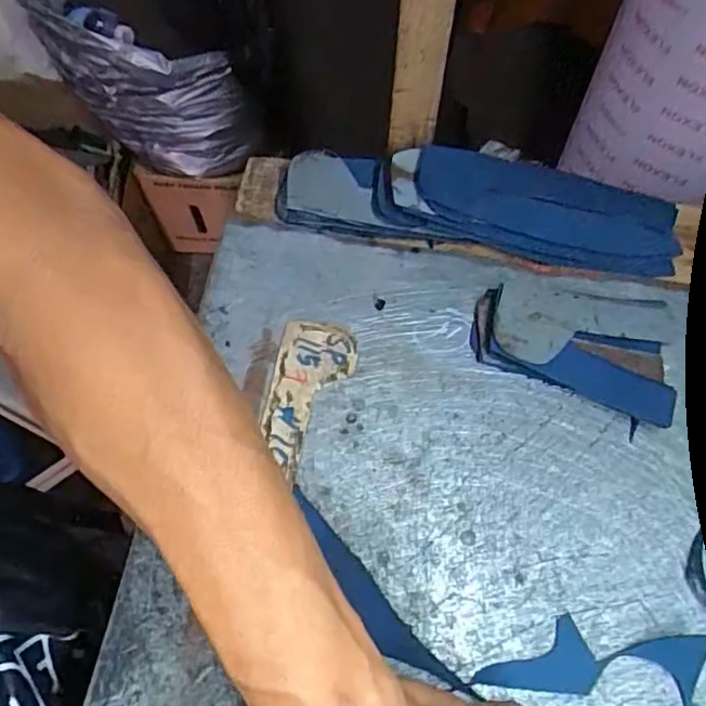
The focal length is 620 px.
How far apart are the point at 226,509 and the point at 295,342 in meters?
0.244

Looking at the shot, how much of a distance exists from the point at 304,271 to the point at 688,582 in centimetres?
34.3

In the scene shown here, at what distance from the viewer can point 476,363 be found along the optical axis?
460mm

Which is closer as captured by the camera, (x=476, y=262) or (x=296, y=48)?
(x=476, y=262)

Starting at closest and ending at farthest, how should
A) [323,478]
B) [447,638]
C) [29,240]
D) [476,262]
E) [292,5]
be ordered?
[29,240]
[447,638]
[323,478]
[476,262]
[292,5]

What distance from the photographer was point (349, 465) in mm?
425

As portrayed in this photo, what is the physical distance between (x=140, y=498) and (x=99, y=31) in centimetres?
108.3

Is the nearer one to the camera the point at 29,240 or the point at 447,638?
the point at 29,240

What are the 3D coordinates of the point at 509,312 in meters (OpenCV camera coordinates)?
(0.115, -0.030, 0.456)

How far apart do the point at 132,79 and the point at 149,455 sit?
1.118m

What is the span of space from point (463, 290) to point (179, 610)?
30.3cm

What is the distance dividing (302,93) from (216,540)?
1213 mm

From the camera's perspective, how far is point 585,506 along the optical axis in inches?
16.45

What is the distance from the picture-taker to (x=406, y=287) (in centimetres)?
48.6

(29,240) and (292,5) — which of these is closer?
(29,240)

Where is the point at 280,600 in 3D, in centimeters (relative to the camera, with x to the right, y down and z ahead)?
(-2.7, 9.3, 23.3)

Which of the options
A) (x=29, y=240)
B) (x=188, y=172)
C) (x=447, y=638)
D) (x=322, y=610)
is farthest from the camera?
(x=188, y=172)

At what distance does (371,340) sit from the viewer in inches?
18.40

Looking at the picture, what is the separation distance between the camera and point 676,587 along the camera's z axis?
1.300 ft

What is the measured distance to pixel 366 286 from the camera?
48.5cm

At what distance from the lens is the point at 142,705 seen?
0.353m

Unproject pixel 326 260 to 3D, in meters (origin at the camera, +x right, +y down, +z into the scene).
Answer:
(-0.021, -0.074, 0.494)

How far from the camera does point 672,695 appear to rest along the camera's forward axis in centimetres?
36.7
